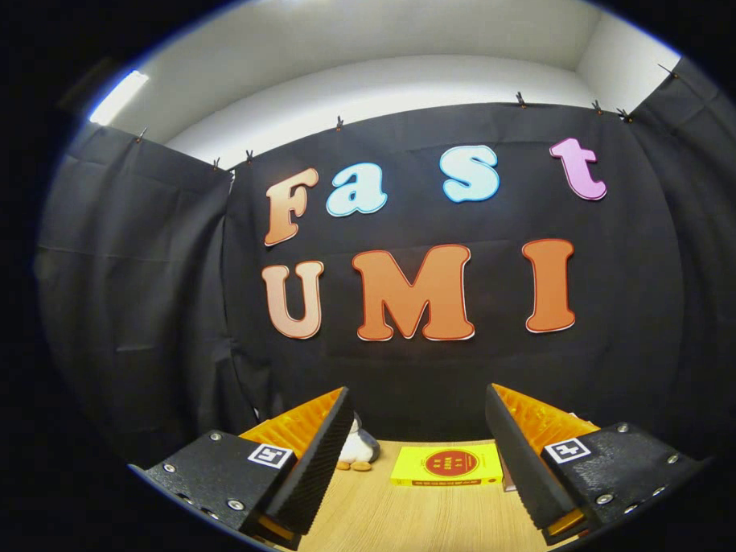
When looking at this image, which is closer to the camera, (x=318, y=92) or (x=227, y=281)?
(x=227, y=281)

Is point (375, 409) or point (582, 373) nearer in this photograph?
point (582, 373)

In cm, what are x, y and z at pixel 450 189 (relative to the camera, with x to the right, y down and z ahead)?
(24.9, -31.4, 75.8)

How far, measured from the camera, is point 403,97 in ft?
3.960

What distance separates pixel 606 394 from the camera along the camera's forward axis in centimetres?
47.8

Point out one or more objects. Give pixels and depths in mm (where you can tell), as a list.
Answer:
- wooden table (416, 521)
- small grey-and-white plush toy (358, 449): 538 mm
- flat yellow box (446, 465): 454 mm

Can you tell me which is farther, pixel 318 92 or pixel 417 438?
pixel 318 92

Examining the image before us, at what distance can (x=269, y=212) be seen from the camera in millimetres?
1112

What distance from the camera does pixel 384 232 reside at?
33.30 inches

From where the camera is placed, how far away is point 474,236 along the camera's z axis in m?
0.717

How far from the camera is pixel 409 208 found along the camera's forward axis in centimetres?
81.4

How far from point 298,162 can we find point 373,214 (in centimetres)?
54.1

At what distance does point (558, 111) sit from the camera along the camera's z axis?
2.005 feet

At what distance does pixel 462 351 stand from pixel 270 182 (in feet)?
3.810

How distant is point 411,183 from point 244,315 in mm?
956

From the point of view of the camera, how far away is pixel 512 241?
66.7 centimetres

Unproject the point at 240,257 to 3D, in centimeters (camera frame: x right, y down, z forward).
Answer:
(-61.7, -10.5, 116.9)

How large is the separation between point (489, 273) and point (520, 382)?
0.387 metres
